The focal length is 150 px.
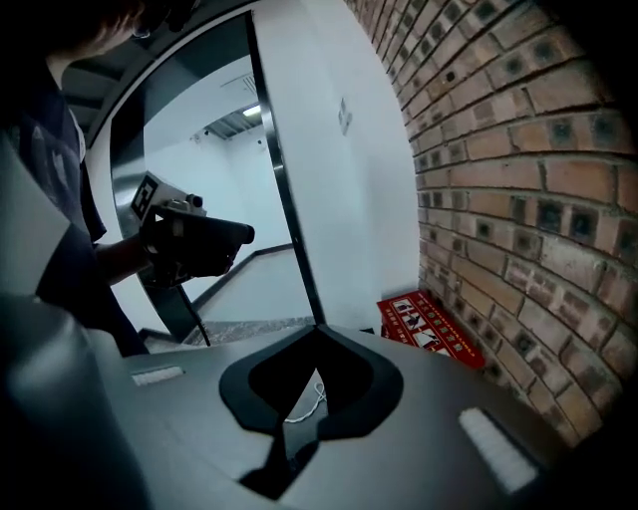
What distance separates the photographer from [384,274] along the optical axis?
1.948ft

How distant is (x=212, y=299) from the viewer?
2153mm

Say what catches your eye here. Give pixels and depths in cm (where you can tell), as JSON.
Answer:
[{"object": "dark-framed glass panel", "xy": [269, 170]}, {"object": "white cord", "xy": [320, 396]}, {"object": "red box", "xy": [428, 327], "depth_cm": 37.6}]

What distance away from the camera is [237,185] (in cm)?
358.7

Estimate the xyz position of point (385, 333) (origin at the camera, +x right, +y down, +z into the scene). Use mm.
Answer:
(272, 327, 537)

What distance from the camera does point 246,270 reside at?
3.177m

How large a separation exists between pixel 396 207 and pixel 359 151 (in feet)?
0.787

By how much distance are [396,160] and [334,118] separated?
37.3 cm

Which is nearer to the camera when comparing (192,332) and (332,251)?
(332,251)

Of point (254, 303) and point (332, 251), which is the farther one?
point (254, 303)

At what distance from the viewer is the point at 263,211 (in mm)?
3779

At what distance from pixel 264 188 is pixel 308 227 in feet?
11.451

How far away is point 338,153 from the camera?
0.616 meters

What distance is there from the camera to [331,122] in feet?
1.855

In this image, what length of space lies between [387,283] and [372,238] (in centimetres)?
20.9

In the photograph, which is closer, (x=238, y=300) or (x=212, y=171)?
(x=238, y=300)

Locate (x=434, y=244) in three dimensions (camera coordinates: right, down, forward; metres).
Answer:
(0.402, -0.027, 0.447)

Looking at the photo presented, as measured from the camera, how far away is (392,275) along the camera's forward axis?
59.4 cm
